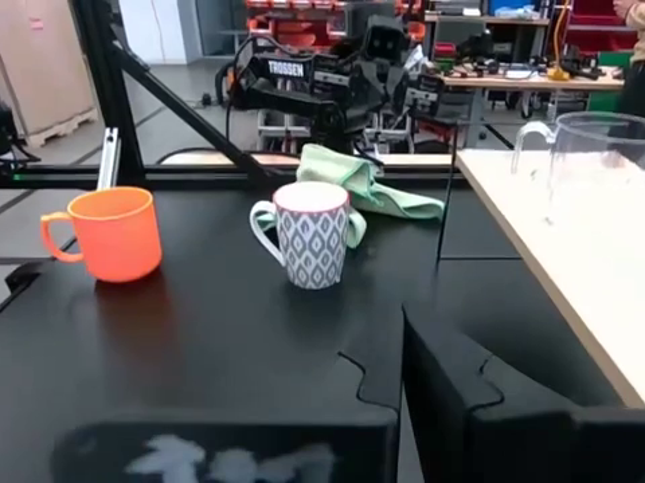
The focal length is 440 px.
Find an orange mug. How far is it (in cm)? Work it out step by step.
Location: (117, 247)
Endpoints: (45, 247), (158, 228)
Apparent span = √((158 − 45)² + (247 − 228)²) = 115 px
Actual span ≈ 12.5 cm
Depth = focal length × actual span ÷ apparent span = 440 × 12.5 ÷ 115 = 47.8 cm
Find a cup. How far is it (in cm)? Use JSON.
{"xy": [308, 208], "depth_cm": 45.7}
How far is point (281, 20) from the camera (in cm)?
234.9
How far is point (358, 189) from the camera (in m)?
0.635
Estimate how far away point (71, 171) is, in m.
0.782
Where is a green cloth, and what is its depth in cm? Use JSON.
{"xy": [329, 167], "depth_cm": 64.2}
